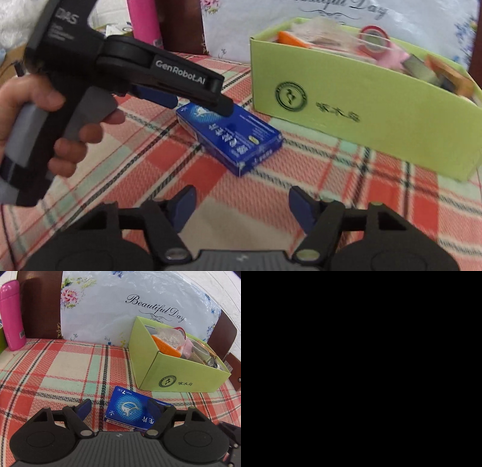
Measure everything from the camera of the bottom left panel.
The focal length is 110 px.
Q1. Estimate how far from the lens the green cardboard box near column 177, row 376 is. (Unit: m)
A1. approximately 0.183 metres

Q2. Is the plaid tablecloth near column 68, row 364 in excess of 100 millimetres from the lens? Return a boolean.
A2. true

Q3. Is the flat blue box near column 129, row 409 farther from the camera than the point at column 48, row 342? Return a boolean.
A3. false

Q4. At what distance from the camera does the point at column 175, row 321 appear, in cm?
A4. approximately 26.2 centimetres

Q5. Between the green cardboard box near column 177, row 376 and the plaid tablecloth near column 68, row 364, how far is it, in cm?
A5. approximately 21.2 centimetres

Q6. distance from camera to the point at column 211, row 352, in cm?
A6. approximately 24.9 centimetres

